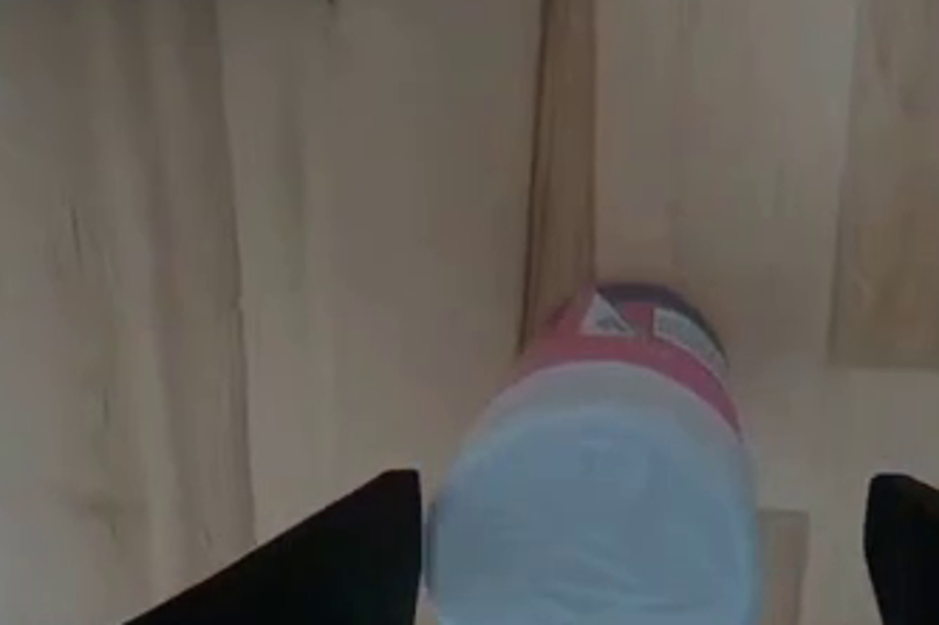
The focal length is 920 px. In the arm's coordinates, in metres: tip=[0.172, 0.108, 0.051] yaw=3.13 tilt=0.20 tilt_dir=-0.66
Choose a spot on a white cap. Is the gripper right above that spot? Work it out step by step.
White cap: at (595, 533)
Spot straight below the gripper: (665, 521)
Error right in the image ≈ -0.006 m
Error up in the image ≈ 0.004 m
Image right, in the arm's axes = (cos(yaw), sin(yaw)) = (cos(3.13), sin(3.13)) = (-1.000, 0.012)
Image up, in the arm's axes = (-sin(yaw), cos(yaw)) = (-0.012, -1.000)
Move = error right × image right + error up × image up = -0.006 × (-1.000, 0.012) + 0.004 × (-0.012, -1.000) = (0.006, -0.004) m
Target = tip + move = (0.172, 0.108) + (0.006, -0.004) = (0.178, 0.104) m
Distance to move = √(0.006² + (-0.004)²) = 0.007 m
Lined up (within 0.02 m)? 0.007 < 0.02, so yes
